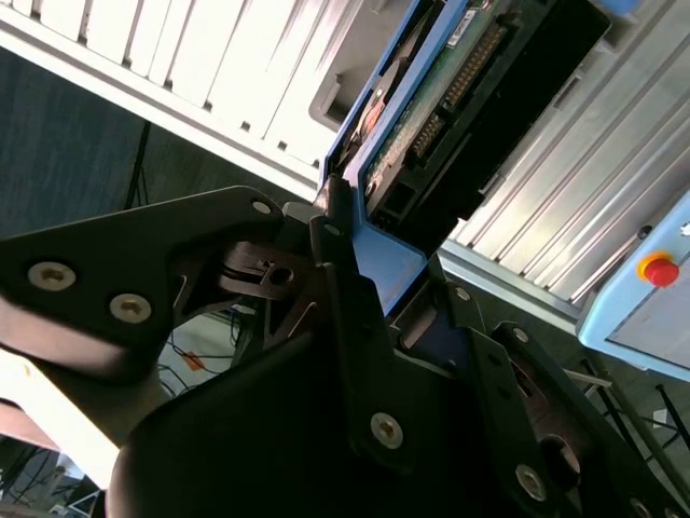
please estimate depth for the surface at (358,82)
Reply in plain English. The range from the camera to the surface at (358,82) is 15.4in.
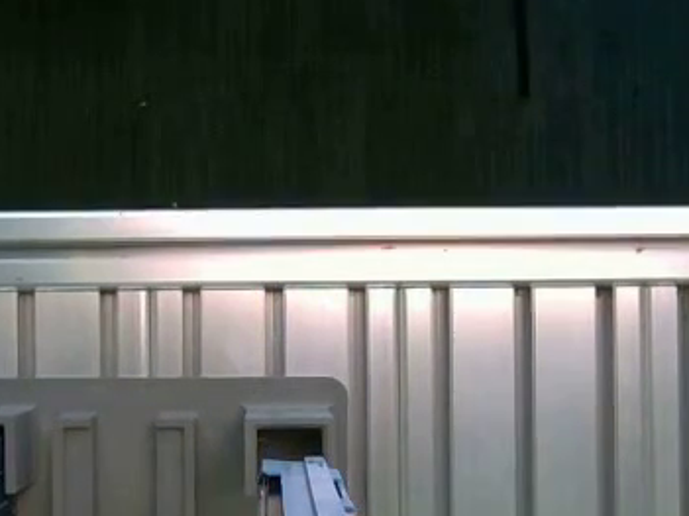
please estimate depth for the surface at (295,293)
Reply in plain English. The range from the camera to the surface at (295,293) is 14.6in.
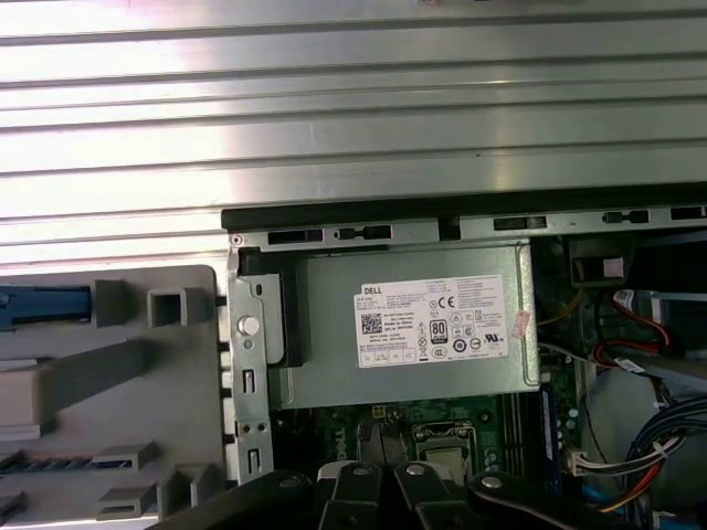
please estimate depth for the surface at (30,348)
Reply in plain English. The range from the camera to the surface at (30,348) is 14.3in.
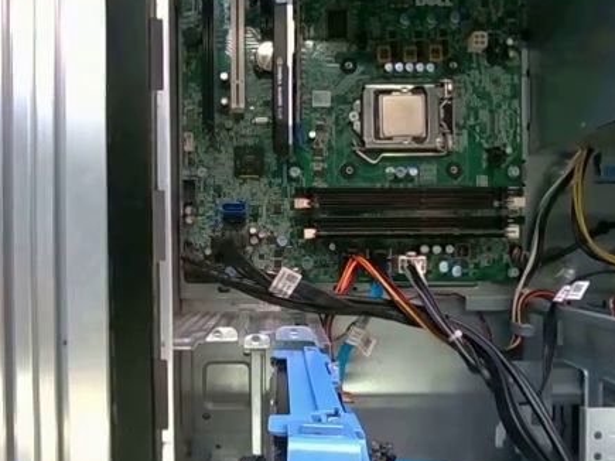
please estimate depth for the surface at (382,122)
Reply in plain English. The range from the camera to the surface at (382,122) is 15.8in.
